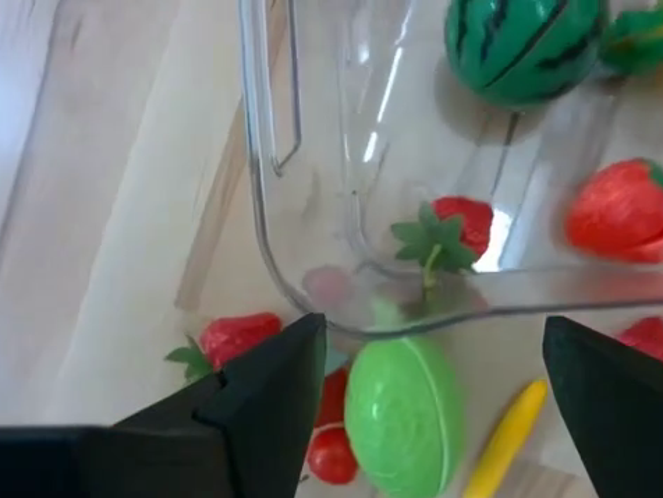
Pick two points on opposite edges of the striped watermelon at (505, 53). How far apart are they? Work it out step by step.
Actual size ≈ 5.5 cm
Edges: (447, 53), (596, 53)
Size in the image = 596 − 447 = 149 px
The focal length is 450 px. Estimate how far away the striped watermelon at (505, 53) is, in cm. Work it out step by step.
Distance = focal length × actual size / size in the image = 450 × 5.5 / 149 = 16.6 cm
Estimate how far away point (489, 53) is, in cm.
16.6
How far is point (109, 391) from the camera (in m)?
0.219
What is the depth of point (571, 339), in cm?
9.2
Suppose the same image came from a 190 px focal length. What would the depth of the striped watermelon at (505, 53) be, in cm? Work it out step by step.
Distance = focal length × actual size / size in the image = 190 × 5.5 / 149 = 7.0 cm
